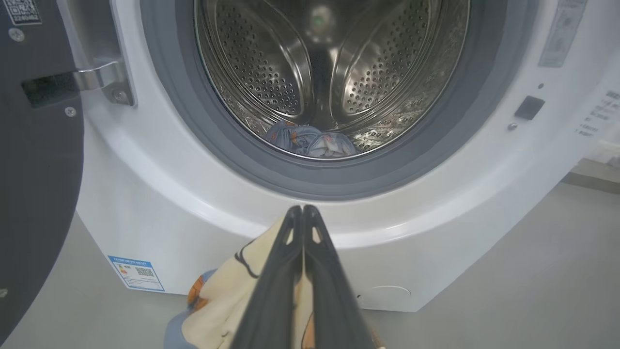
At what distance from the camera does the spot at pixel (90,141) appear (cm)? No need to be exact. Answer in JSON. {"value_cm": 22}
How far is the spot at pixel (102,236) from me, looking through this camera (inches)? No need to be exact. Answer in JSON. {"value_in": 12}
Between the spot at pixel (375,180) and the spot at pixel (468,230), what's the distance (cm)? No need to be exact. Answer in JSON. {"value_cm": 15}
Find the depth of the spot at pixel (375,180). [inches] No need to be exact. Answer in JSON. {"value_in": 11}
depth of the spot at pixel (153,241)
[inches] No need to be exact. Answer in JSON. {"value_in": 12}
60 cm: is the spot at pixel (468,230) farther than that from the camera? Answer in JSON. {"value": false}
